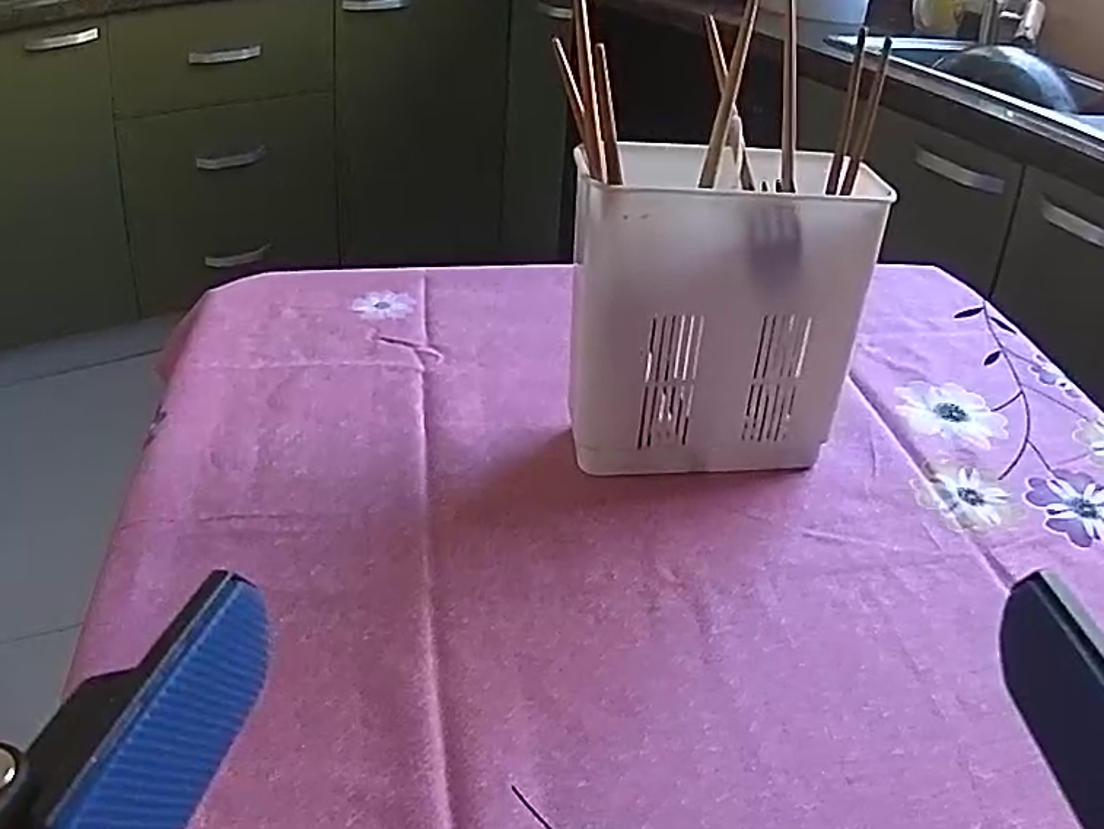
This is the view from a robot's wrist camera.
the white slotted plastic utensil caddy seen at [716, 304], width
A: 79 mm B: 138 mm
B: 138 mm

